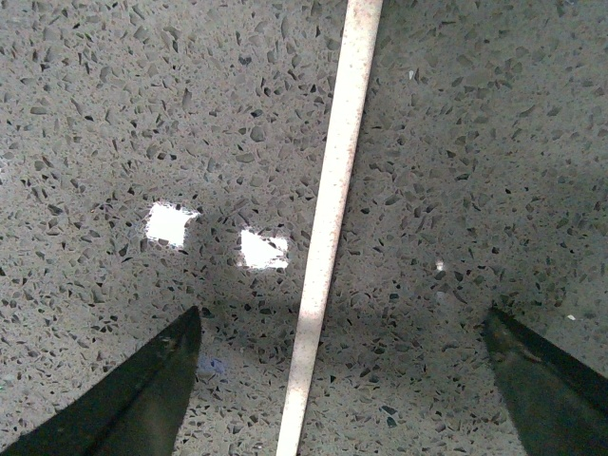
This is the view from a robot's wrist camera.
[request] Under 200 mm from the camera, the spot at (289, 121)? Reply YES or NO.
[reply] YES.
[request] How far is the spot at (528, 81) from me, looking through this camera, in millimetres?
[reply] 83
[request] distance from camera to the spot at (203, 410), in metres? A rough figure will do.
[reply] 0.08
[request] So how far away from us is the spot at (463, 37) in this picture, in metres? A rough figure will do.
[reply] 0.08
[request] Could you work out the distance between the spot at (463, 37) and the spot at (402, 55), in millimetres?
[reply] 13
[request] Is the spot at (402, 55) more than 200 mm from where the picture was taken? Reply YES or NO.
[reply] NO.
